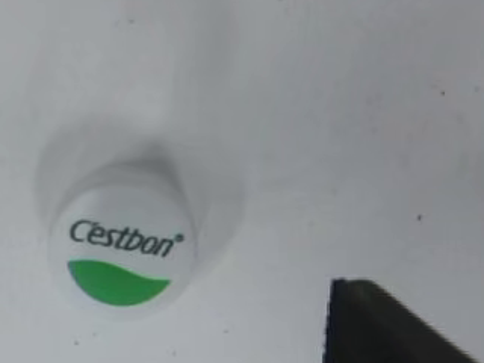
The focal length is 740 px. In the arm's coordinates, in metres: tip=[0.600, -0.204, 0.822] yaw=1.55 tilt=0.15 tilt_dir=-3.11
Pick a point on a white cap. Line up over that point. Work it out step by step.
White cap: at (123, 235)
Spot straight below the gripper: (136, 271)
Error right in the image ~ -0.003 m
Error up in the image ~ 0.008 m
Image right, in the arm's axes = (cos(yaw), sin(yaw)) = (cos(1.55), sin(1.55)) = (0.021, 1.000)
Image up, in the arm's axes = (-sin(yaw), cos(yaw)) = (-1.000, 0.021)
Move = error right * image right + error up * image up = -0.003 * (0.021, 1.000) + 0.008 * (-1.000, 0.021) = (-0.008, -0.003) m
New position = tip + move = (0.600, -0.204) + (-0.008, -0.003) = (0.592, -0.207) m
Length of the move = sqrt((-0.008)**2 + (-0.003)**2) = 0.009 m
Lined up before moving (within 0.02 m)? 0.009 < 0.02, so yes
